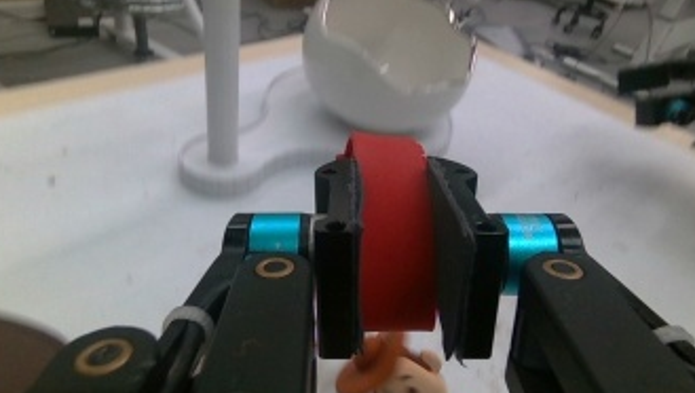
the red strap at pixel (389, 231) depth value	10 cm
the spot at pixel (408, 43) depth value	39 cm
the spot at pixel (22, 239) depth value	25 cm
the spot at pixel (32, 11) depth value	196 cm
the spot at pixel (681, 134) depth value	52 cm
